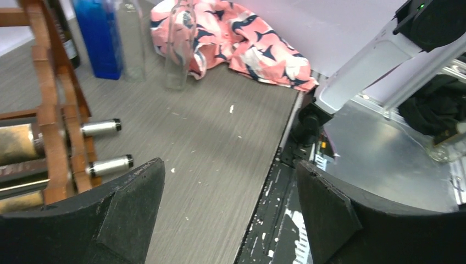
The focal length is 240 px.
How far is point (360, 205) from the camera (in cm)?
7.3
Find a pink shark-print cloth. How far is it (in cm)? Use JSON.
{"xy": [237, 39], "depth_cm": 73.1}
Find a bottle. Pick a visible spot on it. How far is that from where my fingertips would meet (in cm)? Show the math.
Where the fingertips would meet: at (228, 162), depth ≈ 14.9 cm
Bottle: at (182, 27), depth ≈ 56.9 cm
Forward = object depth - fingertip depth = 56.9 - 14.9 = 42.0 cm
Right of the fingertips ≈ -11.9 cm
Down from the fingertips ≈ -27.3 cm
Distance = sqrt(forward^2 + right^2 + down^2) = sqrt(42.0^2 + (-11.9)^2 + (-27.3)^2) = 51.5 cm
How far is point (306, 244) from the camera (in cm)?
48.4
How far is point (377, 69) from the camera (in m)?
0.403
